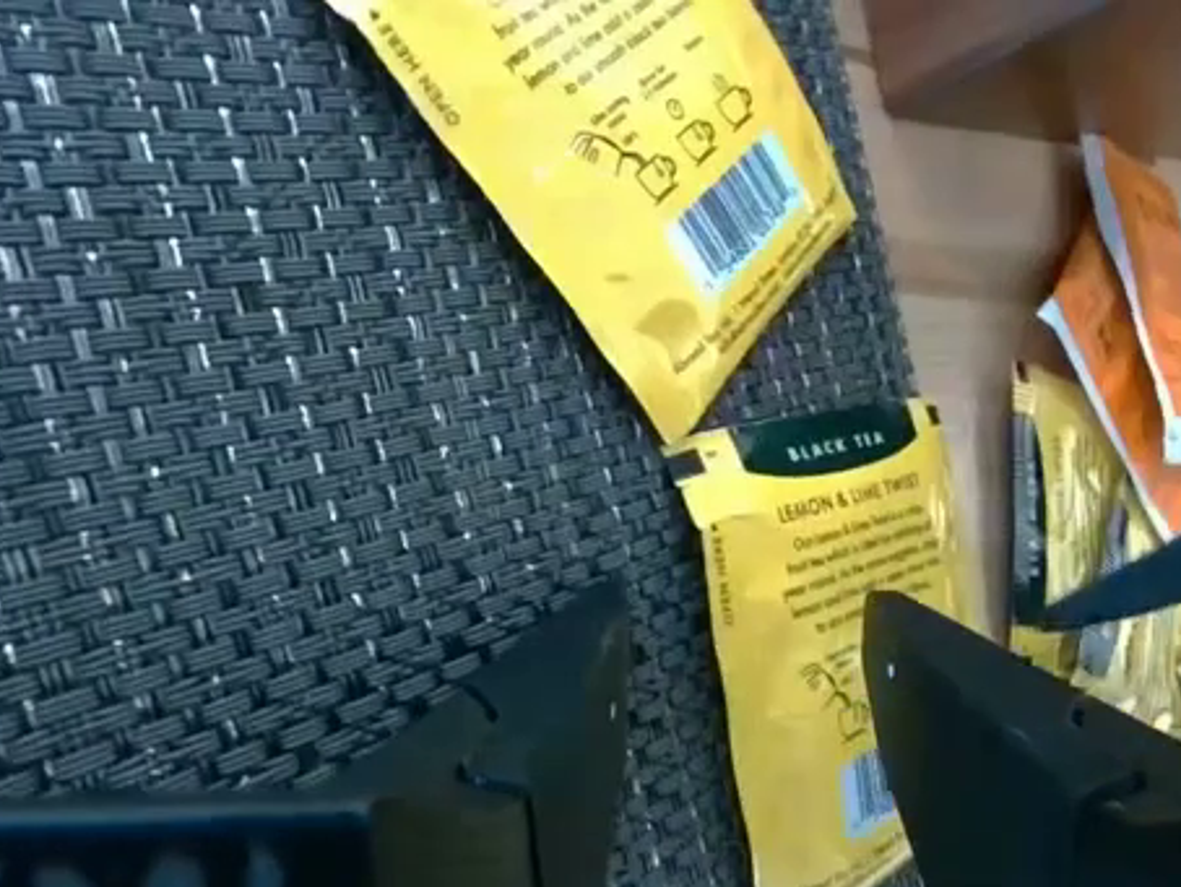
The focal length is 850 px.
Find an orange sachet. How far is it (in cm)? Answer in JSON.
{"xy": [1151, 310], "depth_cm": 19.6}
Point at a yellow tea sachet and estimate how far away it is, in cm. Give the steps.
Pixel: (805, 563)
Edges: (802, 418), (887, 879)
Size in pixels = √((887 - 802)² + (879 - 418)²) = 469 px
Actual size ≈ 7.5 cm
Distance from the camera = focal length · actual size / size in pixels = 850 · 7.5 / 469 = 13.6 cm
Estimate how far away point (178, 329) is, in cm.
8.2
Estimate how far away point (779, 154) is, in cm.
13.1
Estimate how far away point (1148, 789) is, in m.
0.06
